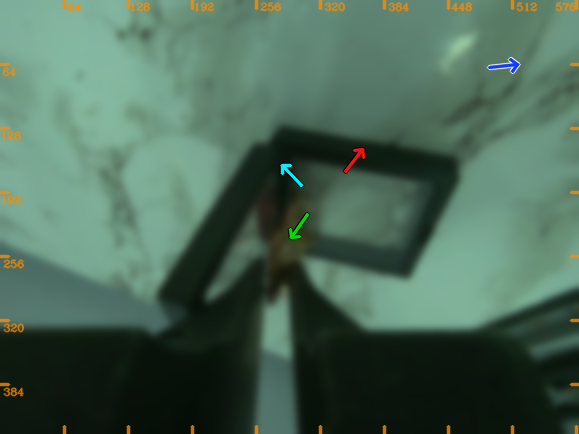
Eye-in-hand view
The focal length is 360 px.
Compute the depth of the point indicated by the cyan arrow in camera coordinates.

0.137 m.

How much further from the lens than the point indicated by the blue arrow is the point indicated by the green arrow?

0.055 m.

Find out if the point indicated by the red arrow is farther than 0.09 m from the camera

Yes.

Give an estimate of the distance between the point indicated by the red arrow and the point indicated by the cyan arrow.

0.031 m.

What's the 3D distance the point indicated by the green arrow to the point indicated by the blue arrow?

0.101 m.

